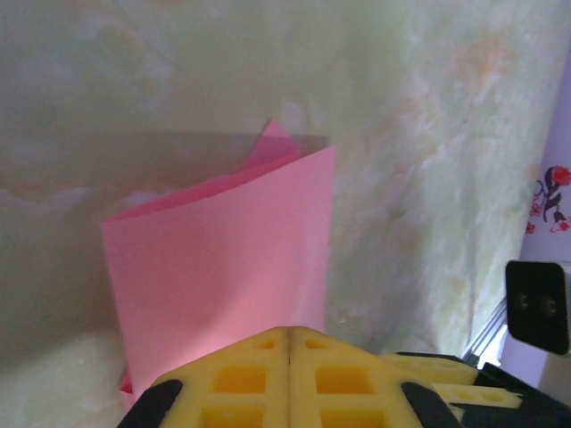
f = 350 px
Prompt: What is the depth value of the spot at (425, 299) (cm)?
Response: 27.7cm.

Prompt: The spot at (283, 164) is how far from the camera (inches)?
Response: 5.1in.

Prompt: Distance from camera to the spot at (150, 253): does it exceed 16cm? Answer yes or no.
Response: No.

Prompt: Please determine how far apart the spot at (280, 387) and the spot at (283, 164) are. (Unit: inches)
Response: 3.3in.

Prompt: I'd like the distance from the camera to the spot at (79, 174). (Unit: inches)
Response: 3.3in.

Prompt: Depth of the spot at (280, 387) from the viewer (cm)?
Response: 6.2cm.

